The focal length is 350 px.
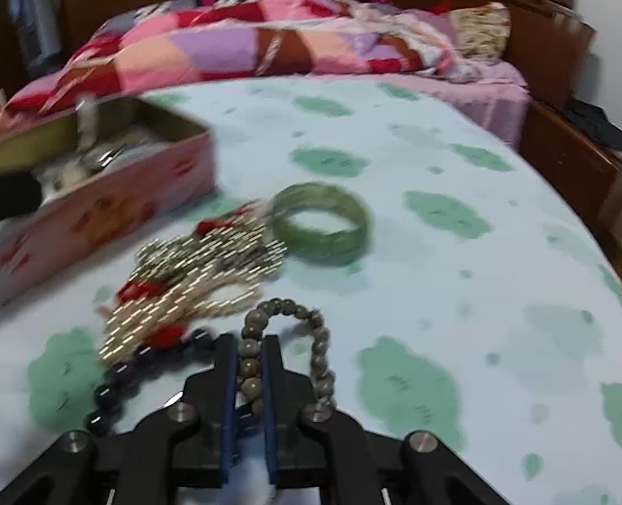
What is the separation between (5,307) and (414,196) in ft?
0.977

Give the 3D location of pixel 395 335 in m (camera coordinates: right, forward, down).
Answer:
(0.045, 0.173, 0.042)

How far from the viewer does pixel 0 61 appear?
1944 mm

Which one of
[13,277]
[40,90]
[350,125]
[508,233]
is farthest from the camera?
[40,90]

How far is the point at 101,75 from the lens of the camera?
718 millimetres

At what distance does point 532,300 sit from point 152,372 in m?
0.228

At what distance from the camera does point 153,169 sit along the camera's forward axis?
0.199m

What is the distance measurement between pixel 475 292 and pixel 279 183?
0.162 metres

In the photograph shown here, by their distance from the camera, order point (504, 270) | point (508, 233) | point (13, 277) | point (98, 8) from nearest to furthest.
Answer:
point (13, 277) < point (504, 270) < point (508, 233) < point (98, 8)

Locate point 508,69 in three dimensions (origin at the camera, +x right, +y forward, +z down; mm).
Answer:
(987, 1283, -846)

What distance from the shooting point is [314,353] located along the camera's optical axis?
150 millimetres

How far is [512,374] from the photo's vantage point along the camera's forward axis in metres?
0.156

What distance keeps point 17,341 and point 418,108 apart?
1.500 ft

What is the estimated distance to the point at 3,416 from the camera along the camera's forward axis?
0.332ft

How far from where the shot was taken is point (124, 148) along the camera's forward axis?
0.283m

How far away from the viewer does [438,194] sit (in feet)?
0.880

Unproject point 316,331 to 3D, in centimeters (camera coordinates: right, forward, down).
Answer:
(0.3, 15.8, 3.6)

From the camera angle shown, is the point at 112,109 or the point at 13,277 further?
the point at 112,109

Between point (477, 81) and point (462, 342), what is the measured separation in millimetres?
1424

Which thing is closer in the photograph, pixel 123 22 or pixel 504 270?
pixel 504 270

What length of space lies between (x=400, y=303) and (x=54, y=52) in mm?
5263

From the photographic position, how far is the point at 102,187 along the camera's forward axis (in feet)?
0.571

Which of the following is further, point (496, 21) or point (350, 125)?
point (496, 21)
